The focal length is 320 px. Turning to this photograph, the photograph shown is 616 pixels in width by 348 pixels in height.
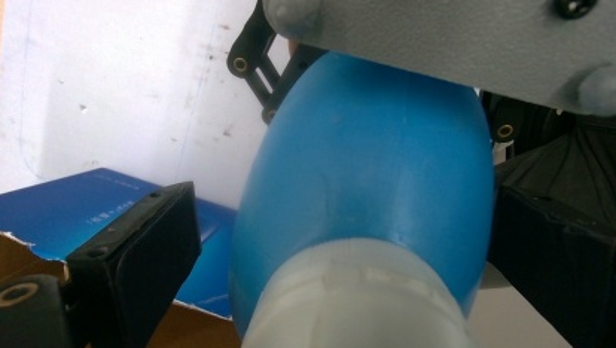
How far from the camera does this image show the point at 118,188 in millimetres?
317

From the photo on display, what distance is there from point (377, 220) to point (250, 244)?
3.0cm

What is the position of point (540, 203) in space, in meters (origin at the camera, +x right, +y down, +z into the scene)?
(0.057, 0.007, 0.078)

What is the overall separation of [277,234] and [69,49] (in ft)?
1.236

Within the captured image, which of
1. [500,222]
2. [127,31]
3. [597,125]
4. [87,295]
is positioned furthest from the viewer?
[597,125]

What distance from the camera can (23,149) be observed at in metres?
0.355

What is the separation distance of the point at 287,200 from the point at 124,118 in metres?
0.338

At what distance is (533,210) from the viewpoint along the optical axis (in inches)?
3.00

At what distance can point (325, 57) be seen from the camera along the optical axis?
3.23 inches

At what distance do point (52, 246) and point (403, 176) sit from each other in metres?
0.234

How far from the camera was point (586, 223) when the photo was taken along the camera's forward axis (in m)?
0.068

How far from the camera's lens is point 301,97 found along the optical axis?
78 mm

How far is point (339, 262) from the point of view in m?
0.057

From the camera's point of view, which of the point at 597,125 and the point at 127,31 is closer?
the point at 127,31

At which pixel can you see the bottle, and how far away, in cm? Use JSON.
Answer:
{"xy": [366, 158], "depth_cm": 6.5}

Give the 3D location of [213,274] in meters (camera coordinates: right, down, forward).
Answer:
(-0.069, 0.073, 0.235)

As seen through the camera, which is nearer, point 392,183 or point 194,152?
point 392,183

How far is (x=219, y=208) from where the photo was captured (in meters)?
0.347

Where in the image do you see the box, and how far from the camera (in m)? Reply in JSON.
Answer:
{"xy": [84, 211], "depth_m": 0.254}
